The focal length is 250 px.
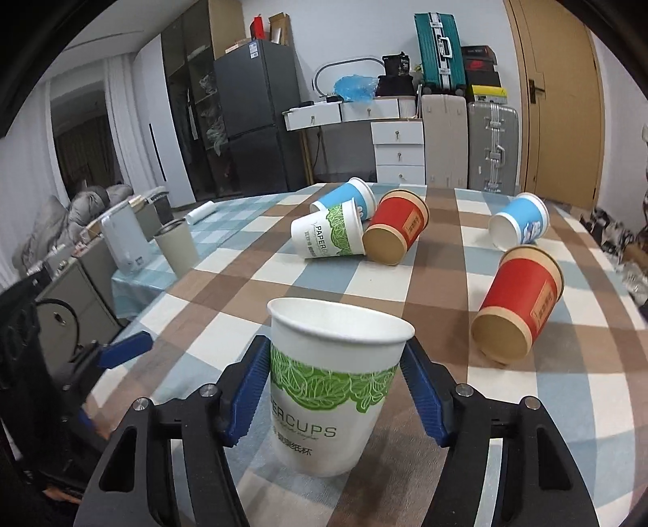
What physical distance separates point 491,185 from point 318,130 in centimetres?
165.1

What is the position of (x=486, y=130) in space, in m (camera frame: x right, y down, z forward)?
(1.036, -1.017, 1.231)

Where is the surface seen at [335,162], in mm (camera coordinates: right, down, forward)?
(12, -1158, 2268)

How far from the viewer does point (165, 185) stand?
294.6cm

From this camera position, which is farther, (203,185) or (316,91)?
(203,185)

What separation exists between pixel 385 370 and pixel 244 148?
7.791 ft

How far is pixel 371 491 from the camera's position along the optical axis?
0.116 metres

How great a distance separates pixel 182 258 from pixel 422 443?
1.775ft

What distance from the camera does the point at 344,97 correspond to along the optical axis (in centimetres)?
142.8

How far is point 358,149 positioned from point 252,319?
7.399 feet

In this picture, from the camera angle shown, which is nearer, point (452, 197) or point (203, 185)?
point (452, 197)

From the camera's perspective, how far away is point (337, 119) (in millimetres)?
1530

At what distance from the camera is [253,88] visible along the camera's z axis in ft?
5.086

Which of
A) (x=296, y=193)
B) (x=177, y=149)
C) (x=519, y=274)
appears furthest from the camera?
(x=177, y=149)

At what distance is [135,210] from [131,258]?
403 mm

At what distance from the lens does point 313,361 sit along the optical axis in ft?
0.266

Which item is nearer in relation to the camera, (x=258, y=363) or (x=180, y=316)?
(x=258, y=363)

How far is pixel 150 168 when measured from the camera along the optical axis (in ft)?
8.951

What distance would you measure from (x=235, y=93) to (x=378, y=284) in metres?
2.317

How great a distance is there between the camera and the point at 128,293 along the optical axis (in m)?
0.660

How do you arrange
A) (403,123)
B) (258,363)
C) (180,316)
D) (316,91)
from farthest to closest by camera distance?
1. (316,91)
2. (403,123)
3. (180,316)
4. (258,363)

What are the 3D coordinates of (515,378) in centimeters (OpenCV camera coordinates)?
(15.4, 8.4, 15.8)

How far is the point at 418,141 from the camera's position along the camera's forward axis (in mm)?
1468
